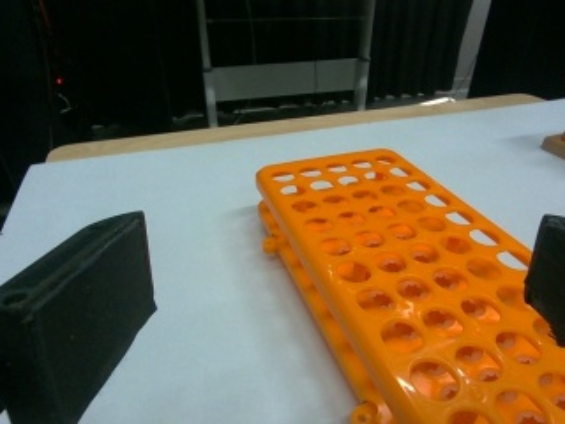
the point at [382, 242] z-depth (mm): 227
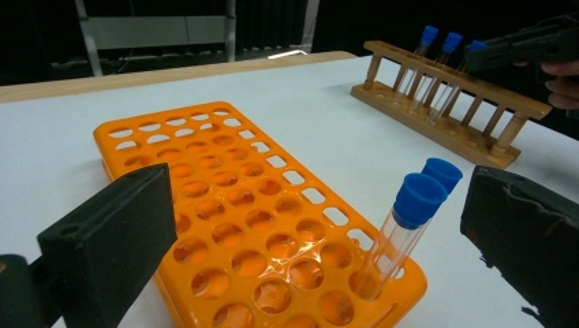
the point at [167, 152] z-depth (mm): 229
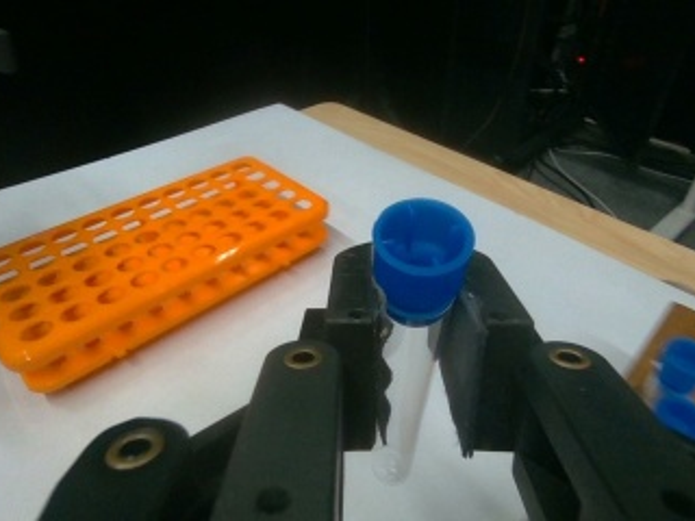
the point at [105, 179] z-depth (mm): 527
